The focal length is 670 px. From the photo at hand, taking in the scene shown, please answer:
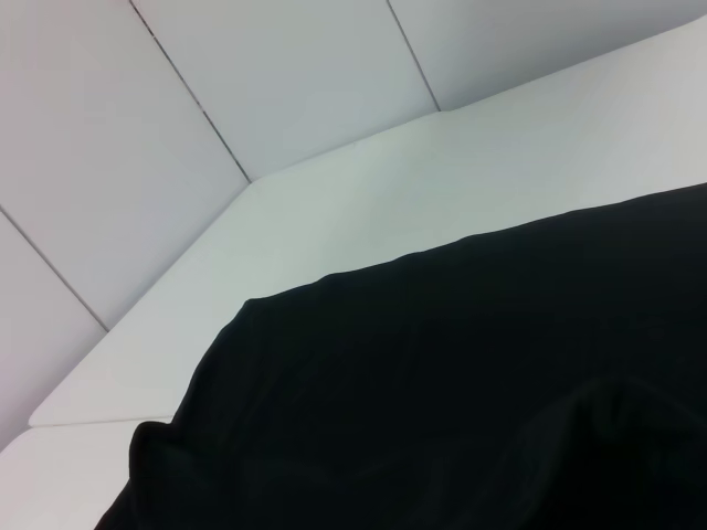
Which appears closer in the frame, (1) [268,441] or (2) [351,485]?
(2) [351,485]

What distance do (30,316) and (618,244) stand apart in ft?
2.426

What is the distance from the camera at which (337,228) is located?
2.685ft

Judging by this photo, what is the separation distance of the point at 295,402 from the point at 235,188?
682 mm

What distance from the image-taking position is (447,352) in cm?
49.8

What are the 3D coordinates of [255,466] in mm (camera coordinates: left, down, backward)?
(79, 151, -509)

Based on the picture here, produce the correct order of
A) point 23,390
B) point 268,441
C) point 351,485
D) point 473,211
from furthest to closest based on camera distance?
point 23,390 > point 473,211 > point 268,441 > point 351,485

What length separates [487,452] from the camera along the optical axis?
1.317ft

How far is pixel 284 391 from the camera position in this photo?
1.880 ft

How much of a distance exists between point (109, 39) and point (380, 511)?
0.860m

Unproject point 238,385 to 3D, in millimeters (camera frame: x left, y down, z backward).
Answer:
(113, 110, -622)

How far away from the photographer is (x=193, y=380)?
26.53 inches

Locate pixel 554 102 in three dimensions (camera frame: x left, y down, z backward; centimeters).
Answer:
(-22.5, -19.3, -78.3)

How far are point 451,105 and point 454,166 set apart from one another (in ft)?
0.658

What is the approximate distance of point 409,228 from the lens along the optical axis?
714 millimetres

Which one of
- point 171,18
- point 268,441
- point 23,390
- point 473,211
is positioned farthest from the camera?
point 171,18

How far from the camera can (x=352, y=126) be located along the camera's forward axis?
103.7cm

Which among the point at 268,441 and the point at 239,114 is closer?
the point at 268,441

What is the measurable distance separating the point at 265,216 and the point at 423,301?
0.482 metres

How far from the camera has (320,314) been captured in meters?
0.651

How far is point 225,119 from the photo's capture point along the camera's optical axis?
1118mm

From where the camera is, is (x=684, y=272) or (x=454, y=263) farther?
(x=454, y=263)

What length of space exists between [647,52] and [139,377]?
67.9 cm
